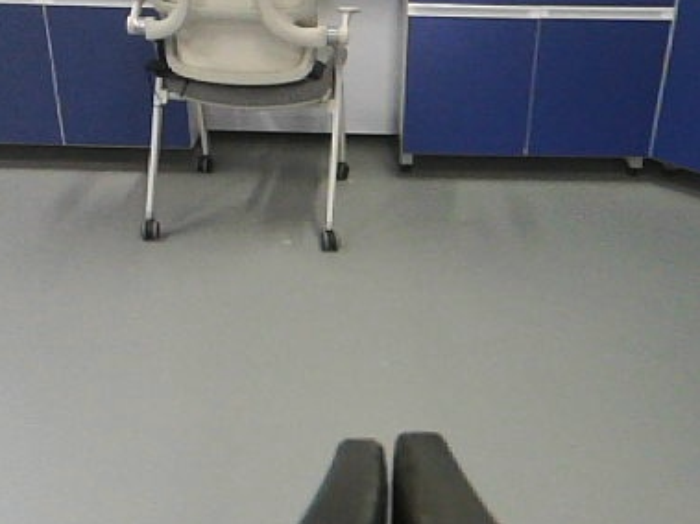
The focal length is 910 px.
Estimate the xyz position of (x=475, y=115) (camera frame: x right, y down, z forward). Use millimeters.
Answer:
(386, -451, 2779)

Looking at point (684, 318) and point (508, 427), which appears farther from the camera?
point (684, 318)

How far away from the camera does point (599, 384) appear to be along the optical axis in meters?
1.837

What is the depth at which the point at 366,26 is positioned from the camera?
2961mm

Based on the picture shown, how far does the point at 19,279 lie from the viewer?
2.222 meters

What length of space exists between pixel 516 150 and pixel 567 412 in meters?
1.250

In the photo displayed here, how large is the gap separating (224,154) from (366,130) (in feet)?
1.631

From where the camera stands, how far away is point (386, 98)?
3.079m

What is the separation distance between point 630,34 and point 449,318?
115.0cm

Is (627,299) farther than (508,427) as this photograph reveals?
Yes

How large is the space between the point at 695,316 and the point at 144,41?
168.3cm

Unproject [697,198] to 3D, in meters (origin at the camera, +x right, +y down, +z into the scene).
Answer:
(1.048, -0.192, 2.714)

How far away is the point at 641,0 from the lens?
2.601 meters

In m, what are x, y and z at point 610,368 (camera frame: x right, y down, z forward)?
(0.548, 0.224, 1.893)

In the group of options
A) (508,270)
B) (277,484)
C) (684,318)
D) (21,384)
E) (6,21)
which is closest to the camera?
(277,484)

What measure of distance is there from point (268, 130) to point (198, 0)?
994mm

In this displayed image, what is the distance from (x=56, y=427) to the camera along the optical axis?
1712mm

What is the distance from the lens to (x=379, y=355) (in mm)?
1933

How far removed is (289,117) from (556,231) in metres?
1.073

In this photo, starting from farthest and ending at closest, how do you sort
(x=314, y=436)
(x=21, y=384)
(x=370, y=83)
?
1. (x=370, y=83)
2. (x=21, y=384)
3. (x=314, y=436)

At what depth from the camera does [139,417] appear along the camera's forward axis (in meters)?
1.735

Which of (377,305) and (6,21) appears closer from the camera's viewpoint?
(377,305)

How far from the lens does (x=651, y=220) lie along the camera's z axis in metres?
2.559
